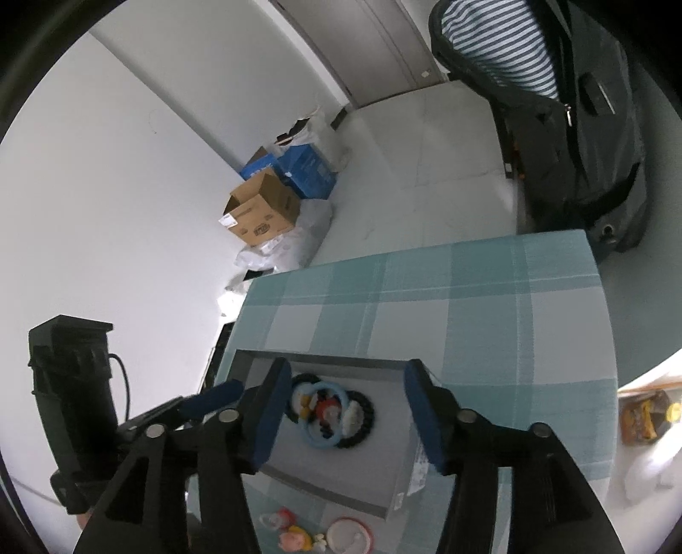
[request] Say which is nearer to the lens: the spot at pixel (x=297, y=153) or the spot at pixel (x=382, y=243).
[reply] The spot at pixel (x=382, y=243), it seems.
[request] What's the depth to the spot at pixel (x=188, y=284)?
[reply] Roughly 94.2 centimeters from the viewpoint.
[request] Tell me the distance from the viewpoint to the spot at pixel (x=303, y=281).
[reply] Looks like 34.0 centimeters.
